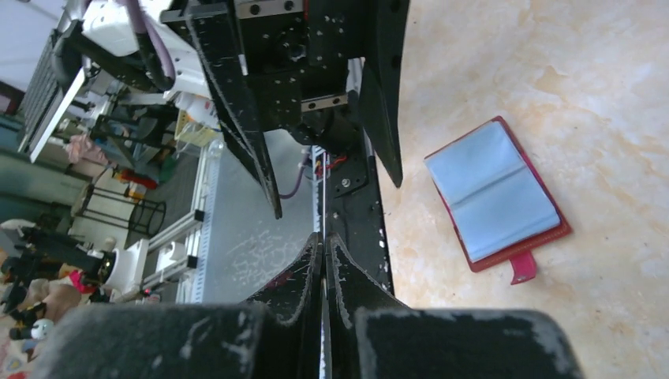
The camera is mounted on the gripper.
How far ahead of the fingertips is the red cover located at [510, 253], measured along the gripper's pointing direction?
=> roughly 9.4 cm
hmm, the red cover located at [510, 253]... left of my hand or right?
=> right
